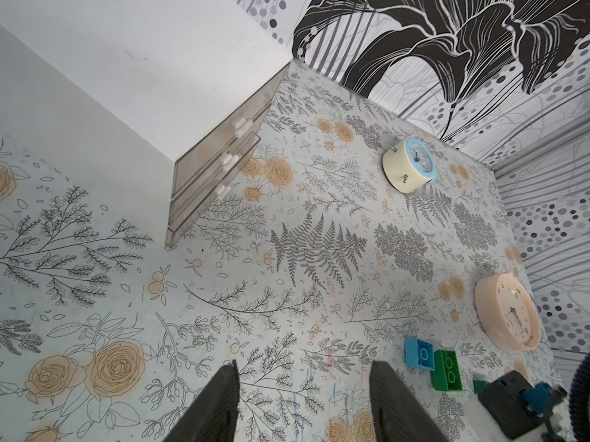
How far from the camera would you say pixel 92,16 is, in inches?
about 6.4 in
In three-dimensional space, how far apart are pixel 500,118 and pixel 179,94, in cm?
about 75.0 cm
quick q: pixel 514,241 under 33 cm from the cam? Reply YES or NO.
NO
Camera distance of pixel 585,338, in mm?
about 550 mm
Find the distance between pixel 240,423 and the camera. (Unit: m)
about 0.240 m
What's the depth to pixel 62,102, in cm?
about 16.2 cm
